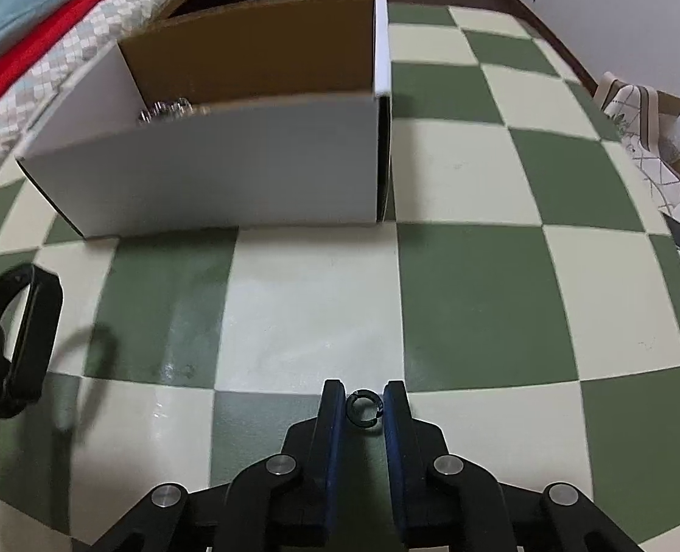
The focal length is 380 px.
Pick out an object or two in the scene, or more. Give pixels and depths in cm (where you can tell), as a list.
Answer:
- green-and-cream checkered table [464,309]: 15.0 cm
- open cardboard box [220,175]: 14.7 cm
- small dark ring [364,408]

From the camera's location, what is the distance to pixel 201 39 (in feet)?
0.636

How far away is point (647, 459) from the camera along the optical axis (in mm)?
108

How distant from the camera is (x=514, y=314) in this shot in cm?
14.8

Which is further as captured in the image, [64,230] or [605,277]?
[64,230]

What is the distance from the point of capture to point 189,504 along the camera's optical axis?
0.062 metres

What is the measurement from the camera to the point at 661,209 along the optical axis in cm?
47.1

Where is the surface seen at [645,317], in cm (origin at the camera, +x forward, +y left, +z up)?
(14.0, -15.1, -1.9)

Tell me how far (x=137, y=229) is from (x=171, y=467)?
12.2 centimetres

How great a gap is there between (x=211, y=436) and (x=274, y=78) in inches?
8.41

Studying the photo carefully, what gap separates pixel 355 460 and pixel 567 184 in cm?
18.2

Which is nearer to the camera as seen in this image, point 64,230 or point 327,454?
point 327,454

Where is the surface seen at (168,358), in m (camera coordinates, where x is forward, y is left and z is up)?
(0.148, 0.075, -0.035)

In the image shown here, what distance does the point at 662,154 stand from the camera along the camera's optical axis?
540mm

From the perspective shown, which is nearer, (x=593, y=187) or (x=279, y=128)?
(x=279, y=128)

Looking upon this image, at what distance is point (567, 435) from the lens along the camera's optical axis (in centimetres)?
12.0

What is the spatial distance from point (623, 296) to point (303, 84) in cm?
22.8

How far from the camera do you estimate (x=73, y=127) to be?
16.4cm
